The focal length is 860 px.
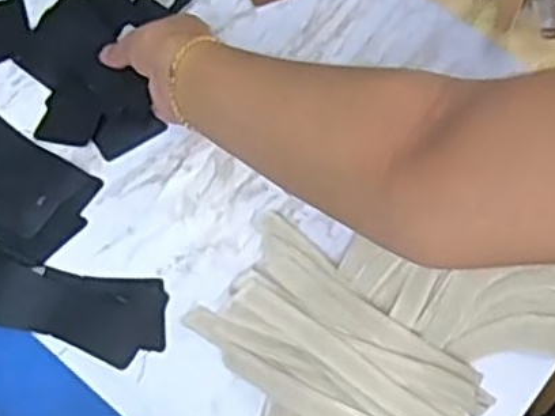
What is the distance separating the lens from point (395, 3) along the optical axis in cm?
66.5

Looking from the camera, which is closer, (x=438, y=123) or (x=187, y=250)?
(x=438, y=123)

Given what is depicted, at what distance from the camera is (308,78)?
1.461 feet

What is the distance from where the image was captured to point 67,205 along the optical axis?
65.2 cm

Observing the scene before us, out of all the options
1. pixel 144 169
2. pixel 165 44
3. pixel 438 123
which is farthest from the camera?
pixel 144 169

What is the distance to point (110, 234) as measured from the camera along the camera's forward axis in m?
0.646

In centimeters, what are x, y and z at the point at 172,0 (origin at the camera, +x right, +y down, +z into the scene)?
(-8.4, -16.5, 67.6)

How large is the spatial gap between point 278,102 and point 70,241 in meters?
0.271

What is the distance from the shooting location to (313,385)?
0.590 meters

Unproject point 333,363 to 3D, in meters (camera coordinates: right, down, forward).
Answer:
(0.039, 0.104, 0.588)

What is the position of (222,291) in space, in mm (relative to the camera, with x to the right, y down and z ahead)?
(-39, 60, 630)

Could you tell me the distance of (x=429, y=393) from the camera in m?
0.577

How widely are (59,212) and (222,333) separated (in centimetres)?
15.4

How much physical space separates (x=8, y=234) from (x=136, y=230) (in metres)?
0.093

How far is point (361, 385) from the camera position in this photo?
58.0cm

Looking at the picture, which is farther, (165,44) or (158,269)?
(158,269)

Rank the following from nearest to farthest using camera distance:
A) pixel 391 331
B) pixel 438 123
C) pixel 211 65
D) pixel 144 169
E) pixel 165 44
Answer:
pixel 438 123
pixel 211 65
pixel 165 44
pixel 391 331
pixel 144 169

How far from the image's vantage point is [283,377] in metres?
0.598

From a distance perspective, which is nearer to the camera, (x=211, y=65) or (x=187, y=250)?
(x=211, y=65)

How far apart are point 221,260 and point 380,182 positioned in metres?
0.282

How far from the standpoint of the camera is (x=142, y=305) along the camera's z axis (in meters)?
0.630

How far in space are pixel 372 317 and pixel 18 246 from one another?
0.862 feet
